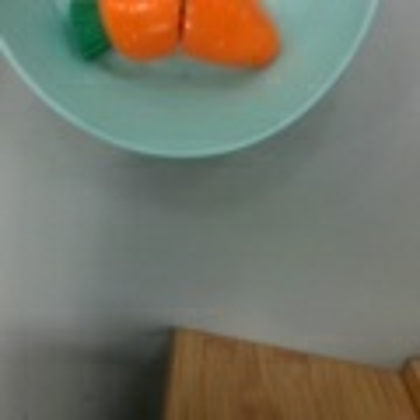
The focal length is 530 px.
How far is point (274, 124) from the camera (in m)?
0.191
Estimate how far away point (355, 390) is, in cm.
29.5
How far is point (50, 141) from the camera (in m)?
0.245
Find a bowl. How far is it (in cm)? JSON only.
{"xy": [176, 106], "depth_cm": 21.6}
